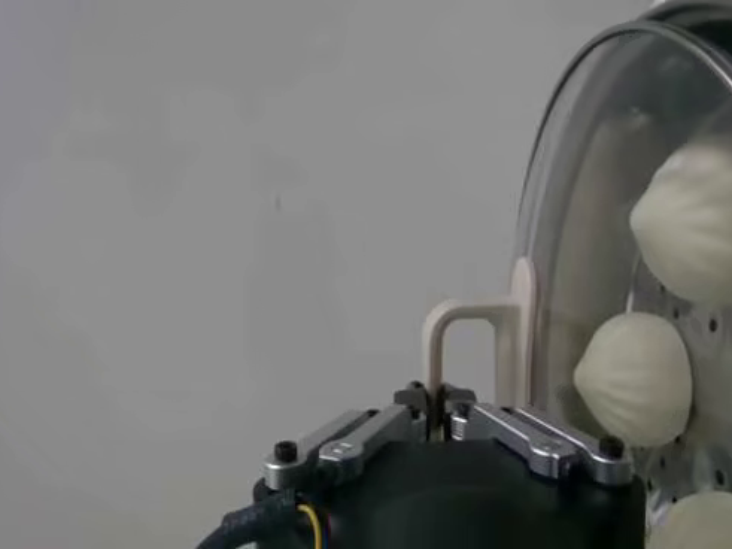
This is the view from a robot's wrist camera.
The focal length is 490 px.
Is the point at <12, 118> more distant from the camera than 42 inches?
No
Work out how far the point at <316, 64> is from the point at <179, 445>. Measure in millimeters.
Roughly 448 millimeters
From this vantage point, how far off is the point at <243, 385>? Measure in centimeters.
Roughly 54.9 centimeters
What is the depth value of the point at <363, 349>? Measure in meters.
Roughly 0.536 meters
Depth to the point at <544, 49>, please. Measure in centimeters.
Roughly 53.0 centimeters
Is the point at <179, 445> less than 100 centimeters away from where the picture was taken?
Yes
